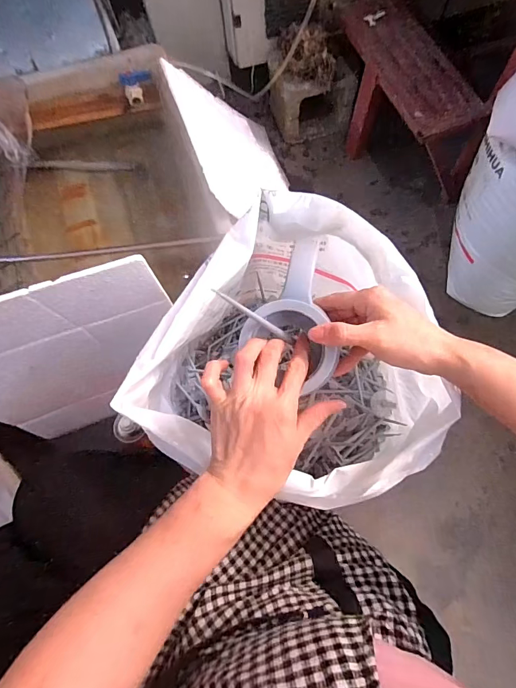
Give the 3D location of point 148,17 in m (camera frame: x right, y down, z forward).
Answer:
(-0.286, -0.855, 0.979)

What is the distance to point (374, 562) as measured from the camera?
17.48 inches

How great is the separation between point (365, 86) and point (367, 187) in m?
0.251

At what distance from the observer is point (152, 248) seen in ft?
3.120

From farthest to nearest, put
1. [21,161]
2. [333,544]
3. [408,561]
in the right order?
1. [21,161]
2. [408,561]
3. [333,544]

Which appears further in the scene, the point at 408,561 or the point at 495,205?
the point at 408,561

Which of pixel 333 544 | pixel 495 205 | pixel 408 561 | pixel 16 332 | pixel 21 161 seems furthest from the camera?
pixel 21 161

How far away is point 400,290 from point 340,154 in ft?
2.979

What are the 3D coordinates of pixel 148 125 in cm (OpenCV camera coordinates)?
(-29.7, -59.5, 103.3)

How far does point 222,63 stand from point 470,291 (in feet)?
3.114

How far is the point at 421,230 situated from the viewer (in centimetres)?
104.6

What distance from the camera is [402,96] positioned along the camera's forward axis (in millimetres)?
837

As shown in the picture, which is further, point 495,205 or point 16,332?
point 495,205

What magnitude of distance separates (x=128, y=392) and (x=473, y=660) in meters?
0.847

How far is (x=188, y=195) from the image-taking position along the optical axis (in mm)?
1018

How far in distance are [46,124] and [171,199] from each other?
336 millimetres

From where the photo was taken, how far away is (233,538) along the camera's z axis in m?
0.308

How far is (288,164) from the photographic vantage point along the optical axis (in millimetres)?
1164

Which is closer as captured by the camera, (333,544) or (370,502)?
(333,544)

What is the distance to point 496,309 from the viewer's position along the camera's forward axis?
92.0cm

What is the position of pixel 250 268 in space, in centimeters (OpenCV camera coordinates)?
(-1.2, -12.9, 64.9)

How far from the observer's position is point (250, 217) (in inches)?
18.92

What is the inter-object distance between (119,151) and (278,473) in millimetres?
1047
